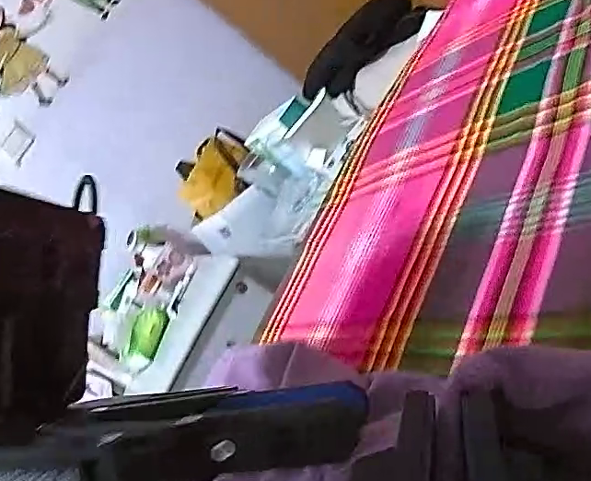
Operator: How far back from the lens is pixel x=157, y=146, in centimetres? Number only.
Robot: 153.5
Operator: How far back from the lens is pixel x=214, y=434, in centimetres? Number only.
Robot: 15.9
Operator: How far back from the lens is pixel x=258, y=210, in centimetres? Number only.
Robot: 128.5
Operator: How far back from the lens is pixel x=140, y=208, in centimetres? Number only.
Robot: 150.7
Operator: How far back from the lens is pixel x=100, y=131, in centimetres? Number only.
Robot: 147.3
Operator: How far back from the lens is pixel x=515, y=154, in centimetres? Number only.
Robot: 27.4
